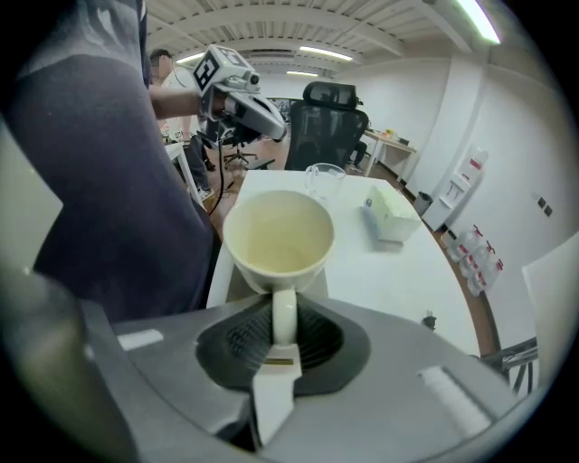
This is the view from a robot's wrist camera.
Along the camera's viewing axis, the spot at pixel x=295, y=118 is 31 inches out.
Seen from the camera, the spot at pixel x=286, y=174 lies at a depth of 19 inches.
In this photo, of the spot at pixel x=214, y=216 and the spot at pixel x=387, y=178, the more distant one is the spot at pixel x=387, y=178.
